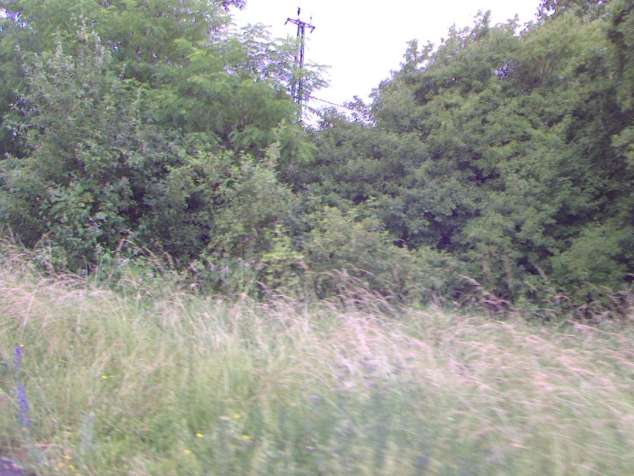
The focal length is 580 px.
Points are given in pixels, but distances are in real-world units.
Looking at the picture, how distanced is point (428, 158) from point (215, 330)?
746cm

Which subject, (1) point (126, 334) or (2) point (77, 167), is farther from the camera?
(2) point (77, 167)

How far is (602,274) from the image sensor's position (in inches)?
339

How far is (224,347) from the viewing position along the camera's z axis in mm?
5015

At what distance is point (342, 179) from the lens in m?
12.0

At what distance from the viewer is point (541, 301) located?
30.4ft

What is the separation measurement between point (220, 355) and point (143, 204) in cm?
669

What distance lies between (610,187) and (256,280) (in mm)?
6450

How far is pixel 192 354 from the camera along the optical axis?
5.17 m

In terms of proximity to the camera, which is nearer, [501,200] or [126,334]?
[126,334]

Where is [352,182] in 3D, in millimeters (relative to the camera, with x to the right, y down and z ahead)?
(742, -1064, 11702)

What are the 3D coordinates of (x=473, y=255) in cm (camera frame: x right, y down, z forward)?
(265, 27, 952)

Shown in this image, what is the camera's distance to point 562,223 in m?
10.5

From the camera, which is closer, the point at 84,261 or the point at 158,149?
the point at 84,261

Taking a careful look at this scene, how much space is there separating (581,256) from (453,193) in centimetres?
261

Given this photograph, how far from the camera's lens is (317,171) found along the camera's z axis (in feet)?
41.6

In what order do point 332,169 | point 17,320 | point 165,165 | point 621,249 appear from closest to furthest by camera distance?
point 17,320 → point 621,249 → point 165,165 → point 332,169

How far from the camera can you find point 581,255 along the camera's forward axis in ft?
29.6

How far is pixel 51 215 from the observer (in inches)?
370

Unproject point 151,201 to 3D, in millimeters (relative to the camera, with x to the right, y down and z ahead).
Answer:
(-2581, -533, 9933)

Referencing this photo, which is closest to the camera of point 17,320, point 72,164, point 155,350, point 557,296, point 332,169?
point 155,350

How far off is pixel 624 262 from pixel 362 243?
4.74 m

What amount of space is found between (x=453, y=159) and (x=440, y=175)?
26.6 inches
